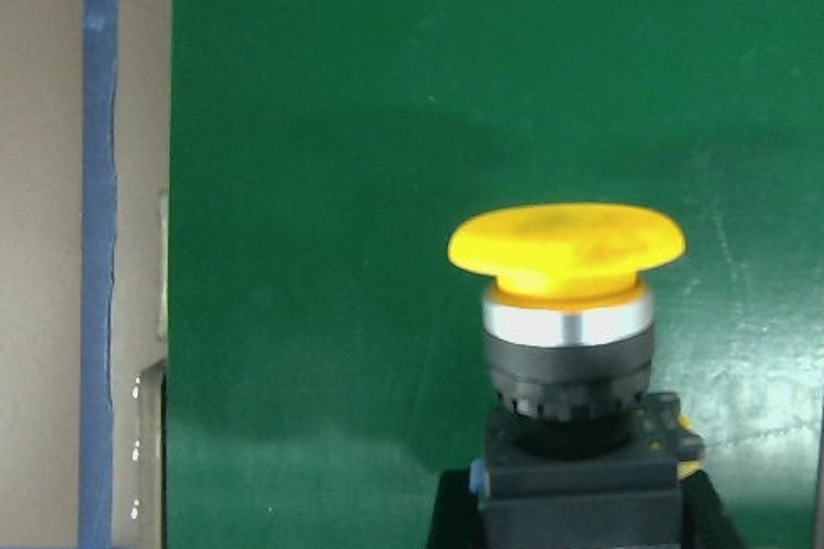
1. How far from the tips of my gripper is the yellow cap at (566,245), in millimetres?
about 67 mm
